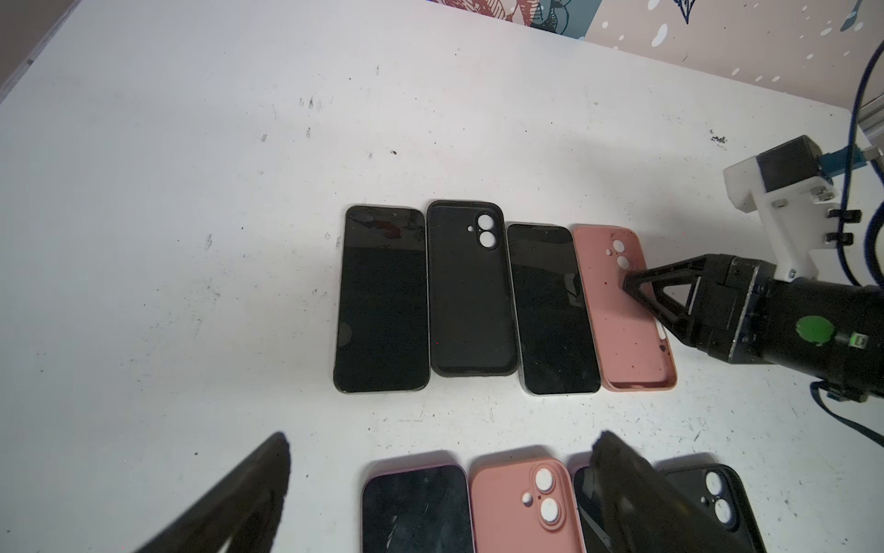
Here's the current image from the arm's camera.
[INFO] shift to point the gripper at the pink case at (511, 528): Right 5 centimeters and down 16 centimeters
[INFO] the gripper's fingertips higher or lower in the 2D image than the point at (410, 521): Higher
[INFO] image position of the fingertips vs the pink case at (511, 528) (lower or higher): Higher
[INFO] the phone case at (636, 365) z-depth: 28 centimeters
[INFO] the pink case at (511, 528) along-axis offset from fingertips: 5 centimeters
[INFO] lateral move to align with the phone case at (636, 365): Right 18 centimeters
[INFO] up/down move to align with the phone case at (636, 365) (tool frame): Down 11 centimeters
